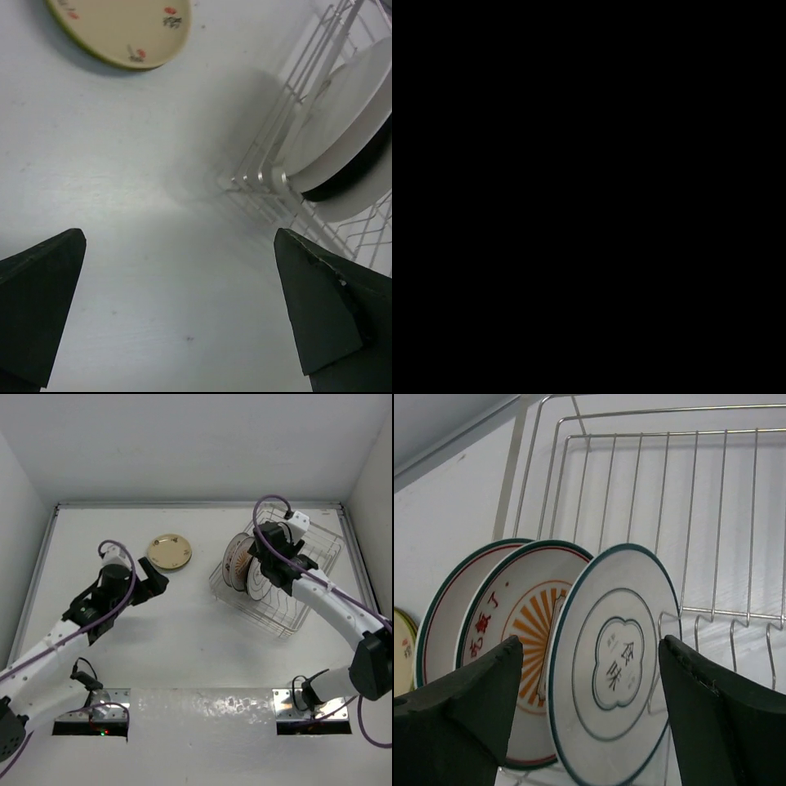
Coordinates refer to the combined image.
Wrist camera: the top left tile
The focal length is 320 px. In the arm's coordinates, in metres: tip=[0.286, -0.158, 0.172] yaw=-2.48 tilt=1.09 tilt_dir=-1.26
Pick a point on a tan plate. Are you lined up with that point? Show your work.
Tan plate: pixel (126, 29)
Going straight down, the gripper lands at: (81, 233)
Offset right in the picture ≈ 0.029 m
Offset up in the picture ≈ 0.194 m
Picture right, in the arm's axes = (cos(yaw), sin(yaw)) = (cos(-2.48), sin(-2.48)) = (-0.789, -0.614)
Picture up, in the arm's axes = (-sin(yaw), cos(yaw)) = (0.614, -0.789)
Move = offset right * picture right + offset up * picture up = 0.029 * (-0.789, -0.614) + 0.194 * (0.614, -0.789) = (0.096, -0.171) m
New position = tip + move = (0.286, -0.158) + (0.096, -0.171) = (0.382, -0.329) m
Distance to move = sqrt(0.096^2 + (-0.171)^2) = 0.196 m
Lined up (within 0.02 m)? 0.196 >= 0.02, so no
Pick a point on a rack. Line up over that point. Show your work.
Rack: pixel (279, 181)
Going straight down, the gripper lands at: (81, 233)
Offset right in the picture ≈ 0.151 m
Offset up in the picture ≈ 0.047 m
Picture right, in the arm's axes = (cos(yaw), sin(yaw)) = (cos(-2.48), sin(-2.48)) = (-0.789, -0.614)
Picture up, in the arm's axes = (-sin(yaw), cos(yaw)) = (0.614, -0.789)
Move = offset right * picture right + offset up * picture up = 0.151 * (-0.789, -0.614) + 0.047 * (0.614, -0.789) = (-0.090, -0.130) m
New position = tip + move = (0.286, -0.158) + (-0.090, -0.130) = (0.196, -0.288) m
Distance to move = sqrt((-0.090)^2 + (-0.130)^2) = 0.158 m
Lined up to begin with (within 0.02 m)? 0.158 >= 0.02, so no
